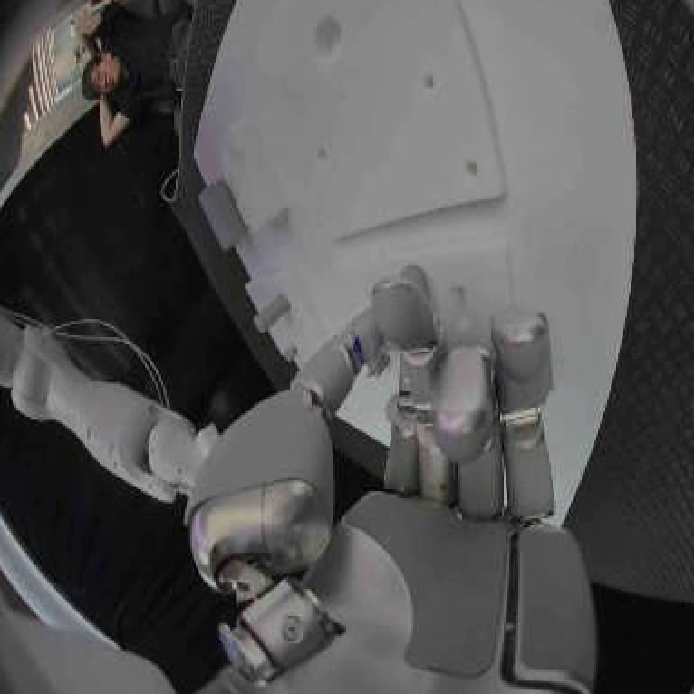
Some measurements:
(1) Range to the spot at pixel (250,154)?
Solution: 15.9 centimeters
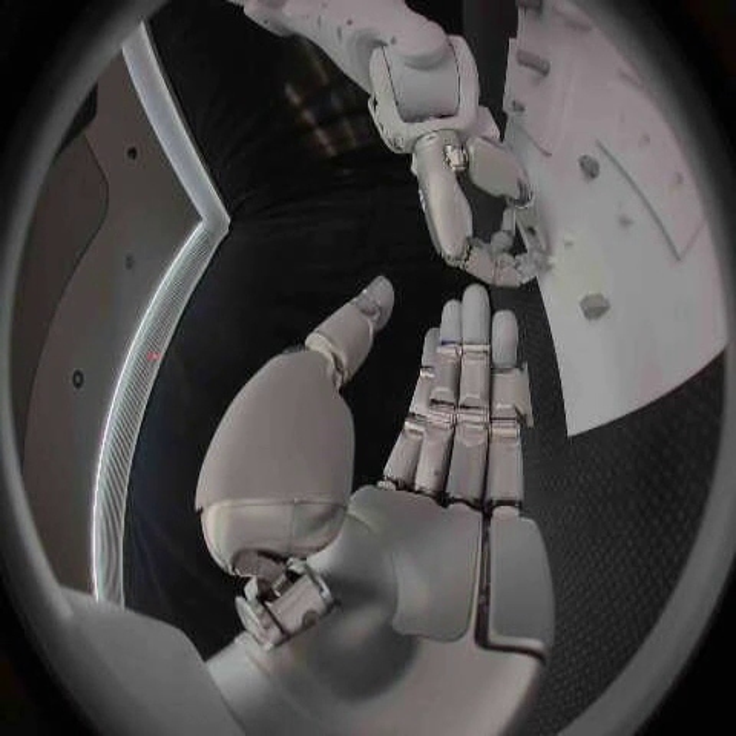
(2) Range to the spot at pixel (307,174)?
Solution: 118.6 centimeters
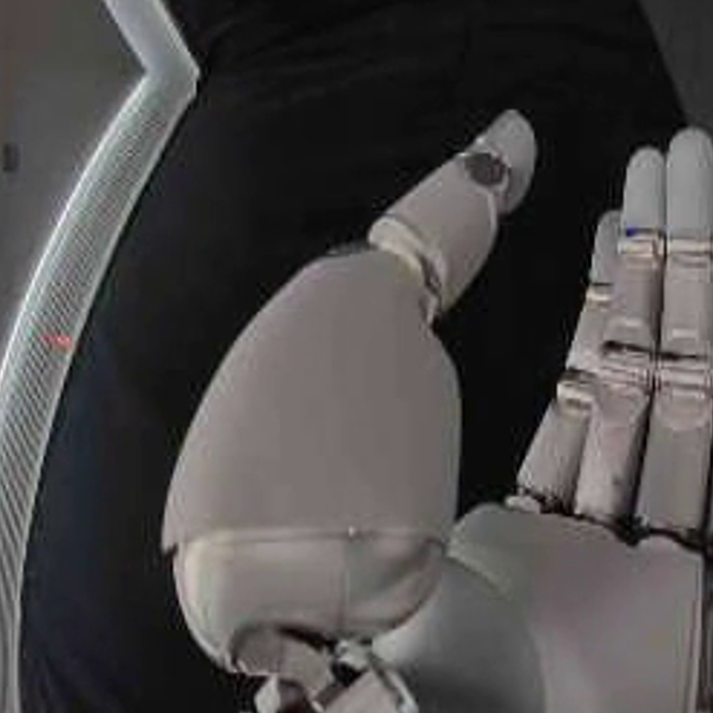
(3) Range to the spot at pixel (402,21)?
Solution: 115.7 centimeters
